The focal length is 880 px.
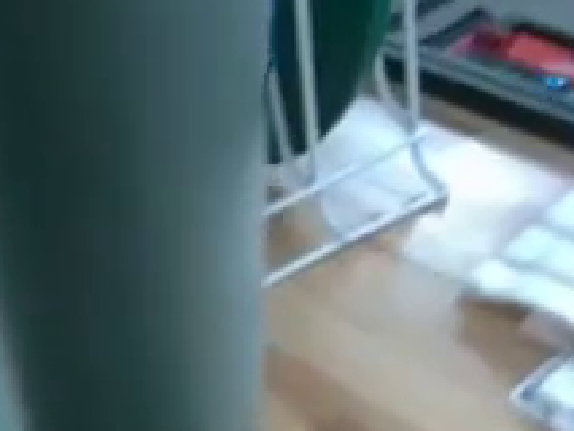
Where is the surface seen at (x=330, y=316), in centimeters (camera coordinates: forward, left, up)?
(44.7, -1.9, -5.0)

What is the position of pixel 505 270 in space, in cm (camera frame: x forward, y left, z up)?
(45.2, -9.9, -2.7)

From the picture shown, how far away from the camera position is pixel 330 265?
18.73 inches

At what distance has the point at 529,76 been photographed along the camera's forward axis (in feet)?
4.819

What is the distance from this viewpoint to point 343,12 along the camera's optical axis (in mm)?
424

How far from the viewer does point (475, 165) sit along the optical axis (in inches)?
21.23

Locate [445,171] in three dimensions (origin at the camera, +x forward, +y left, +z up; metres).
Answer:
(0.535, -0.085, 0.024)

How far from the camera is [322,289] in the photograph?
461mm

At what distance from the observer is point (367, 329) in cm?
44.0

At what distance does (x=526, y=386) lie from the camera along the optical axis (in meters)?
0.411

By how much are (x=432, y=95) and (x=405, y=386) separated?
0.790 ft

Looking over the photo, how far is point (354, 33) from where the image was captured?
427 millimetres

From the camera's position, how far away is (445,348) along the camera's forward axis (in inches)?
16.95
